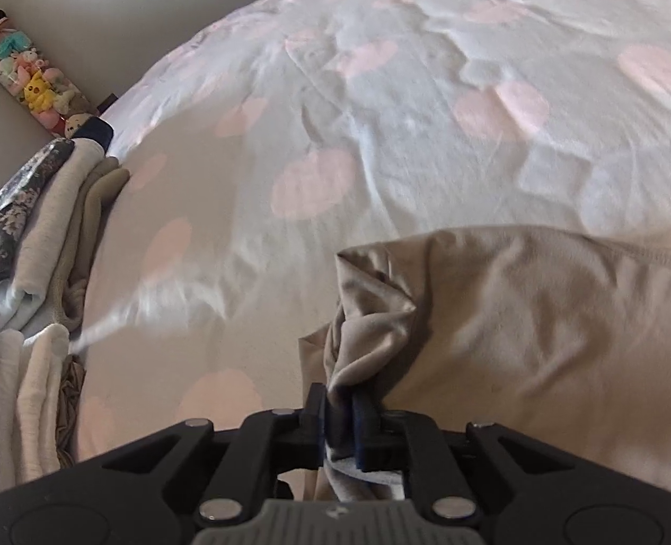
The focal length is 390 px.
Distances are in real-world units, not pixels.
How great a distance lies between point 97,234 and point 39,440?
0.919 ft

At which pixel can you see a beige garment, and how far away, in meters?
(568, 335), 0.139 meters

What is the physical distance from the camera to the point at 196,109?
501 mm

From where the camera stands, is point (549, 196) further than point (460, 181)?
No

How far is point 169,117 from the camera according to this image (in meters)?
0.548

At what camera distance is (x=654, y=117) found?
18.6cm

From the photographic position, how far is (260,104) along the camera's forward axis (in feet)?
1.358

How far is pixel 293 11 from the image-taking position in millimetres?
614

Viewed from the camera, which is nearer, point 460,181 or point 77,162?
point 460,181

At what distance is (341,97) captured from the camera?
1.126 ft

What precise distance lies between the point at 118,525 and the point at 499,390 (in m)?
0.133

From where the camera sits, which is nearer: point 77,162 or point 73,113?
point 77,162

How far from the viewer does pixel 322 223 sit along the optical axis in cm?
26.3

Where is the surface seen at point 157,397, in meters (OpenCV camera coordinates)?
(-0.125, 0.085, 0.249)

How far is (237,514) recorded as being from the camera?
5.3 centimetres

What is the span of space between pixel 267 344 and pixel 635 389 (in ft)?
0.640

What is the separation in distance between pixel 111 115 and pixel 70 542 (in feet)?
3.718

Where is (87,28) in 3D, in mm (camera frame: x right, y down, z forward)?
(-1178, -1193, 1355)
